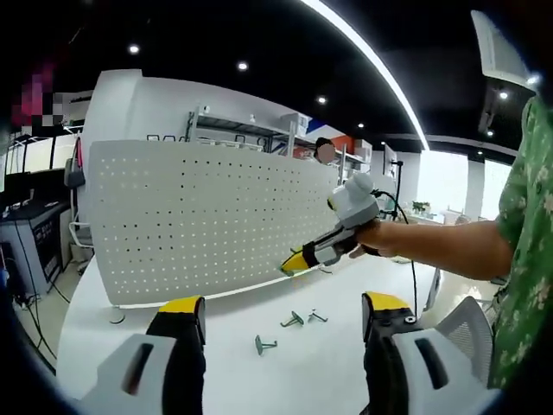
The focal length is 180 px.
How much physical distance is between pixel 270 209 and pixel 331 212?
0.869ft

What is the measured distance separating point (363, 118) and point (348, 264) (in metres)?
4.348

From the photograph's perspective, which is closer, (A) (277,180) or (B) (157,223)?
(B) (157,223)

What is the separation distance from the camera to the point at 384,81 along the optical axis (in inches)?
81.81

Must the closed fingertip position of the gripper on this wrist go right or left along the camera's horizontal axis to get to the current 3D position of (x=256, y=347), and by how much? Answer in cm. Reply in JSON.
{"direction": "left", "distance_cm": 4.5}

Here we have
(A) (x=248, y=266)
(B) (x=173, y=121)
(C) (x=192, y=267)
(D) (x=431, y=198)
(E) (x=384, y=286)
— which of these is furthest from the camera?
(D) (x=431, y=198)

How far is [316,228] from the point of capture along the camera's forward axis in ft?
1.980

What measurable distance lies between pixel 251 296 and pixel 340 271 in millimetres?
356

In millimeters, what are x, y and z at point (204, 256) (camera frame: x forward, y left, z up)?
(387, 176, -102)

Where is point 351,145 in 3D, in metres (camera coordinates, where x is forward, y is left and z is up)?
(4.729, -2.017, 1.895)

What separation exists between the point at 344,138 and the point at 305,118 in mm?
2087

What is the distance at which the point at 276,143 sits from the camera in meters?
3.259

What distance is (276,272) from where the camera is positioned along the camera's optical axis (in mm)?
533

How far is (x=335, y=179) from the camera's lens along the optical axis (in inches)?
24.29

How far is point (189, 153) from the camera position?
323 mm

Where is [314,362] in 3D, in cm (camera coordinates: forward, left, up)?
(24.8, -6.3, -27.8)

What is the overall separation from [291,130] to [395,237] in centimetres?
272.4

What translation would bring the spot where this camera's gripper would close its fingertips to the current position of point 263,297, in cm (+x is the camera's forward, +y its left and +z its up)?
(32.9, 4.5, -18.1)

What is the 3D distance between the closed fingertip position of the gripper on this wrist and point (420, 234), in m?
0.228

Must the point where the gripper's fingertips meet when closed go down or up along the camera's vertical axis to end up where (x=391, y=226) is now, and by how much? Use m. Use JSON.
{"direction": "up", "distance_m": 0.027}

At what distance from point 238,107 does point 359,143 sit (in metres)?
3.479

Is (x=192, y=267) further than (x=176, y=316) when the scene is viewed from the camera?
Yes

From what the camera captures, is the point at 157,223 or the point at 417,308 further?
the point at 417,308

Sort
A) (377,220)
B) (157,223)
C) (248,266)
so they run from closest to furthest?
1. (377,220)
2. (157,223)
3. (248,266)

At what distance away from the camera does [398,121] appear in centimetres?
340.4

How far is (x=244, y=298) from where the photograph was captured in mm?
438

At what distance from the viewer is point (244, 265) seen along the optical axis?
0.458 meters
